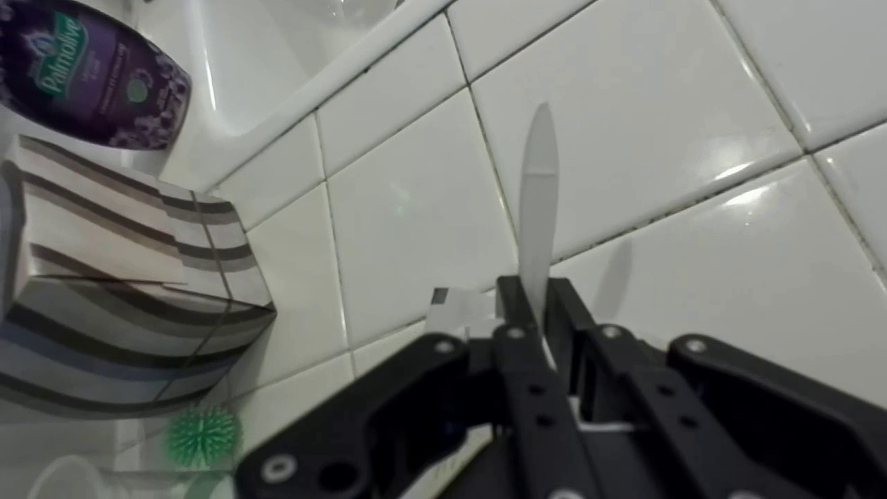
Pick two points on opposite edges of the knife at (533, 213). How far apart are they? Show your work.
Real size ≈ 1.2 cm
Edges: (518, 212), (556, 215)
Apparent size = sqrt((556 - 518)^2 + (215 - 212)^2) = 38 px
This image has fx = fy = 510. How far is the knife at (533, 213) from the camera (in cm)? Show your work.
Distance from the camera = focal length * real size / apparent size = 510 * 1.2 / 38 = 16.1 cm
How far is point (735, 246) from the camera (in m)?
0.19
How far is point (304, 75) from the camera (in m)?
0.60
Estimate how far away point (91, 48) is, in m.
0.40
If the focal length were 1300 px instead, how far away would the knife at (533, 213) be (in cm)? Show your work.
Distance from the camera = focal length * real size / apparent size = 1300 * 1.2 / 38 = 41.1 cm
